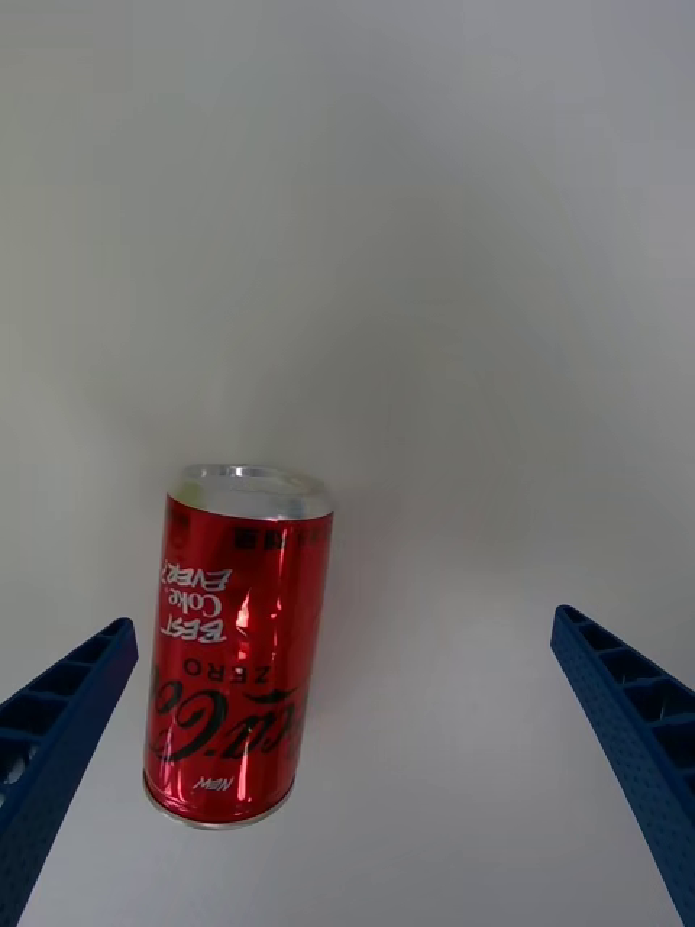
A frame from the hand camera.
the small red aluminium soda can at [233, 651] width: 4.9 centimeters
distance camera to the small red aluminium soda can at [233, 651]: 16.2 centimeters
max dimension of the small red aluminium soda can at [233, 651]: 11.5 centimeters
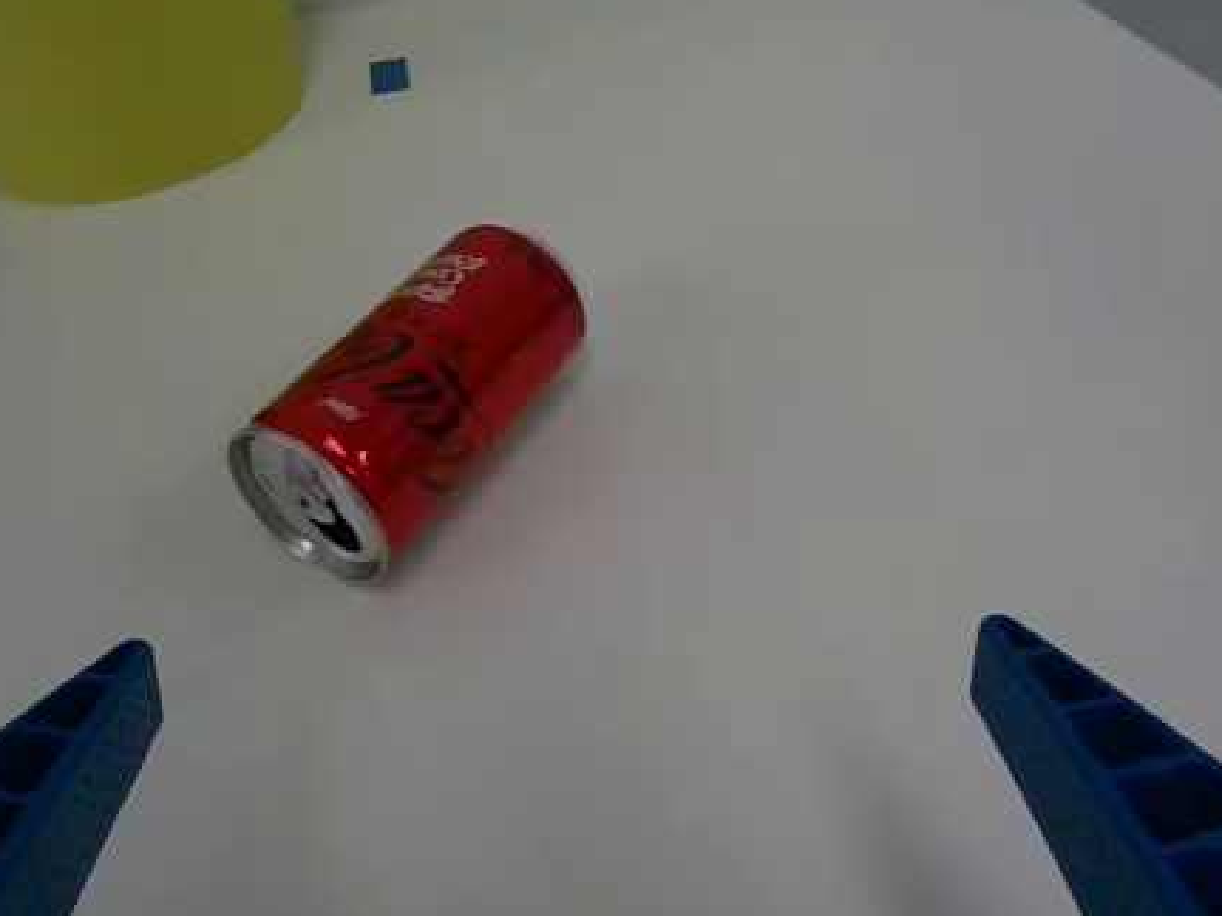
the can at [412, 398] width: 5.0 centimeters
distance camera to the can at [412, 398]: 28.7 centimeters
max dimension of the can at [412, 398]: 11.2 centimeters
